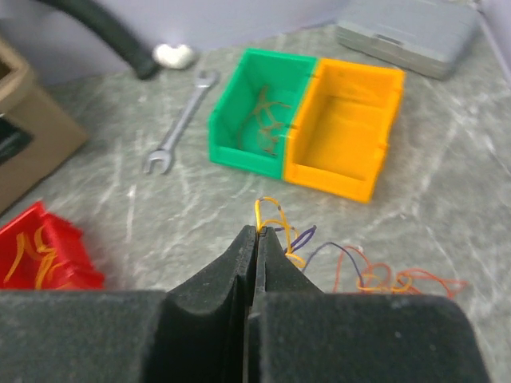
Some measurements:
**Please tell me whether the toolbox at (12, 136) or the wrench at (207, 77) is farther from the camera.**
the wrench

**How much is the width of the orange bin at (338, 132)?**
around 12.1 cm

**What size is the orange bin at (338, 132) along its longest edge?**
around 18.5 cm

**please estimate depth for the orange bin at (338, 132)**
around 53.1 cm

